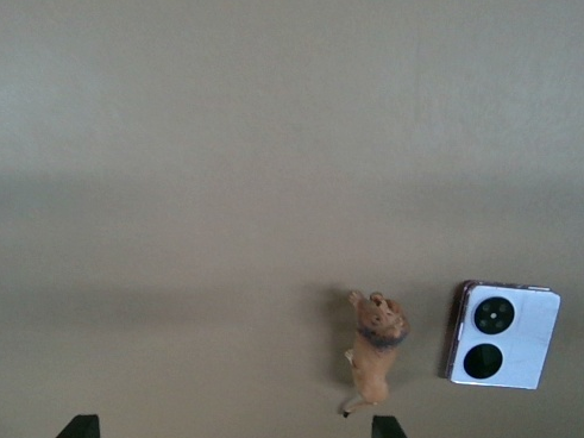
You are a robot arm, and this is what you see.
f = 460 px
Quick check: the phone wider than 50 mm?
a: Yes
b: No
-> a
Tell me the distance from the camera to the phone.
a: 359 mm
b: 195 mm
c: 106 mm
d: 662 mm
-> a
